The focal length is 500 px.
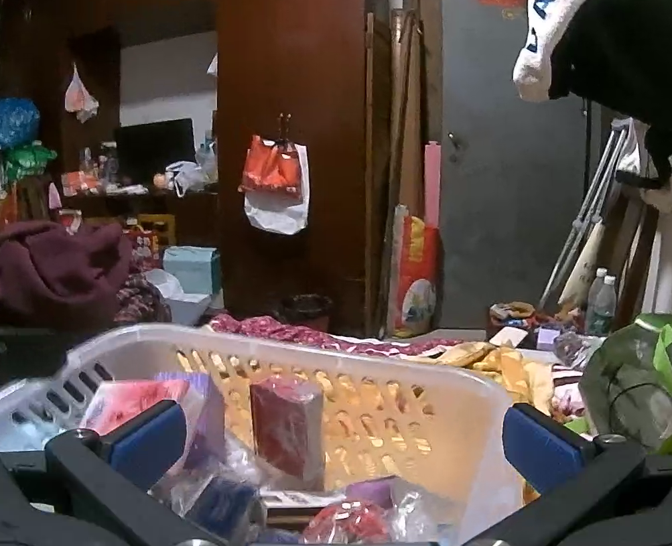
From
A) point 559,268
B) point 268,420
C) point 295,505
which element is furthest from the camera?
point 559,268

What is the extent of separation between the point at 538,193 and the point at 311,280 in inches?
48.41

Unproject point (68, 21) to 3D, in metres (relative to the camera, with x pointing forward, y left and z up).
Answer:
(2.544, 1.699, 1.604)

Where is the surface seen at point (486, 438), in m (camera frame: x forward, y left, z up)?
(0.271, -0.088, -0.096)

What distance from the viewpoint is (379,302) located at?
254.5cm

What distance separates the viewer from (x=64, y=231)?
1.002 m

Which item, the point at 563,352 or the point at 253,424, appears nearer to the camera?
the point at 253,424

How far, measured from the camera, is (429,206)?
258.4 cm

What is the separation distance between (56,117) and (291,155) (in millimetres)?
1686

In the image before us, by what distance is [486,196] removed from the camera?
2.450 m

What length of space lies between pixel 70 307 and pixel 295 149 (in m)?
1.605

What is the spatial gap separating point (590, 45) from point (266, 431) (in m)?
1.013

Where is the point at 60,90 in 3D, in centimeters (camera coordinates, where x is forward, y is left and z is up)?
(267.3, 174.4, 116.3)

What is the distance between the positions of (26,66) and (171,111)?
1151mm

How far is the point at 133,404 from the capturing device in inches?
10.00

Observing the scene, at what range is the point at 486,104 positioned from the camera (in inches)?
91.96

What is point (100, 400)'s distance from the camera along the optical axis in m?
0.269

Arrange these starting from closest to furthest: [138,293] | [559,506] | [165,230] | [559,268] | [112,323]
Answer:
1. [559,506]
2. [112,323]
3. [138,293]
4. [559,268]
5. [165,230]

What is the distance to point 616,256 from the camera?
1412 millimetres

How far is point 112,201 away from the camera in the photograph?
108.51 inches

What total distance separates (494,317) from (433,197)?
1.133 m

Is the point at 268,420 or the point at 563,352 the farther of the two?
the point at 563,352
